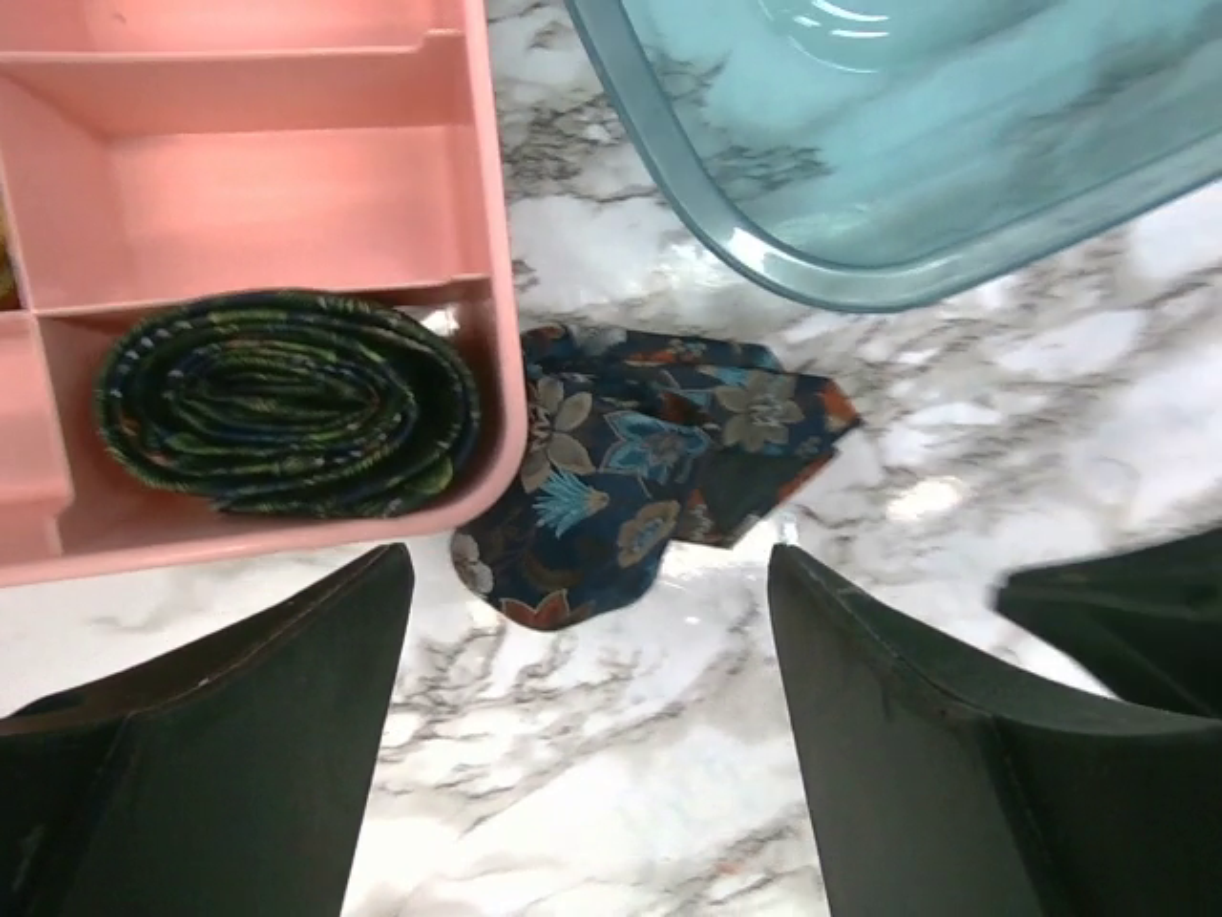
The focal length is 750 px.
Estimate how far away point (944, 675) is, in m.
0.081
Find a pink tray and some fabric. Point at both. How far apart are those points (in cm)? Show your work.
Pink tray: pixel (197, 148), depth ≈ 24.3 cm
Fabric: pixel (669, 440), depth ≈ 20.8 cm
Gap across the image ≈ 18.0 cm
Depth gap = 24.3 - 20.8 = 3.5 cm
Distance = √(gap across the image² + depth gap²) = √(18.0² + 3.5²) = 18.3 cm
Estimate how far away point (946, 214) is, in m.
0.301
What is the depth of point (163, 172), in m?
0.241
